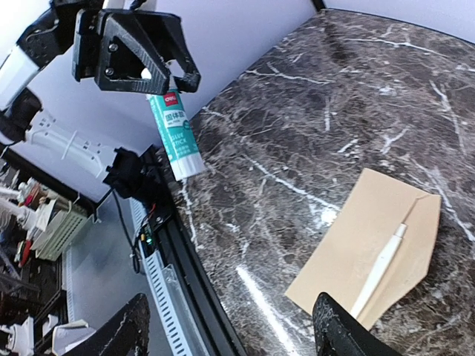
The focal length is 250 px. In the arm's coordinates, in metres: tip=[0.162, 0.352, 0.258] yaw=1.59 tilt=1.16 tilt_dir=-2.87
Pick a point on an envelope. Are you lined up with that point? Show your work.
Envelope: at (380, 202)
Where the gripper would land if lowered vertically: (334, 322)
Gap right in the image ≈ 0.093 m
Gap up in the image ≈ 0.143 m
Image right, in the arm's axes = (cos(yaw), sin(yaw)) = (cos(1.59), sin(1.59)) = (-0.019, 1.000)
Image up, in the arm's axes = (-sin(yaw), cos(yaw)) = (-1.000, -0.019)
Move = gap right · image right + gap up · image up = 0.093 · (-0.019, 1.000) + 0.143 · (-1.000, -0.019) = (-0.145, 0.090) m
Goal = tip + move = (0.162, 0.352) + (-0.145, 0.090) = (0.017, 0.442) m
Length of the move = √((-0.145)² + 0.090²) = 0.171 m
Lined up (within 0.02 m)? 0.171 ≥ 0.02, so no
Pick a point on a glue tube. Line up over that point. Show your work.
Glue tube: at (175, 131)
Where the gripper would land if lowered vertically: (334, 322)
Gap right in the image ≈ -0.039 m
Gap up in the image ≈ 0.115 m
Image right, in the arm's axes = (cos(yaw), sin(yaw)) = (cos(1.59), sin(1.59)) = (-0.019, 1.000)
Image up, in the arm's axes = (-sin(yaw), cos(yaw)) = (-1.000, -0.019)
Move = gap right · image right + gap up · image up = -0.039 · (-0.019, 1.000) + 0.115 · (-1.000, -0.019) = (-0.114, -0.041) m
Goal = tip + move = (0.162, 0.352) + (-0.114, -0.041) = (0.048, 0.311) m
Length of the move = √((-0.114)² + (-0.041)²) = 0.121 m
Lined up to begin with (within 0.02 m)? 0.121 ≥ 0.02, so no
